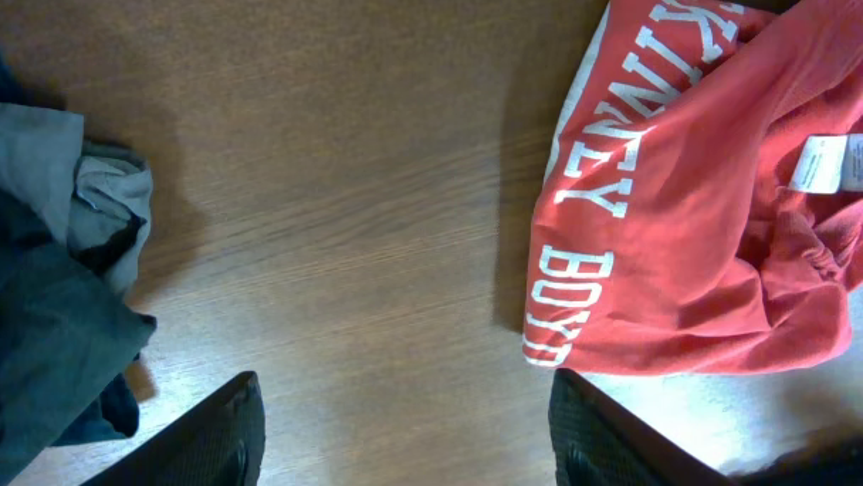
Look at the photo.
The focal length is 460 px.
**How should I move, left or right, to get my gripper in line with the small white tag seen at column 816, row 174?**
Right, no doubt.

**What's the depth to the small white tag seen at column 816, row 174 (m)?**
I'd say 0.262 m.

